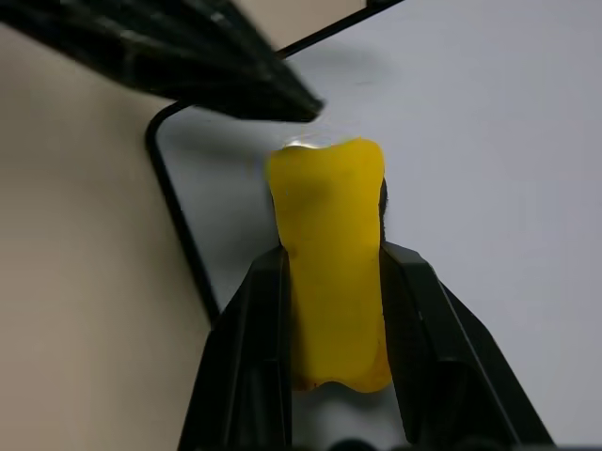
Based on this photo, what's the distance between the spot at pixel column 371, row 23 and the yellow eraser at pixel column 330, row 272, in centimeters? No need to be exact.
10 cm

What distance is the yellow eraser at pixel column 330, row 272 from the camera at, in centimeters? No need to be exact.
9 cm

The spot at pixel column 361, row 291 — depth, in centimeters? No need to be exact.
9 cm

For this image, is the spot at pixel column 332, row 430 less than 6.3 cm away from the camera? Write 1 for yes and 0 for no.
0

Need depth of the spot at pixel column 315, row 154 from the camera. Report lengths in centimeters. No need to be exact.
10 cm

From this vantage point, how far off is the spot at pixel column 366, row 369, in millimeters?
93 mm

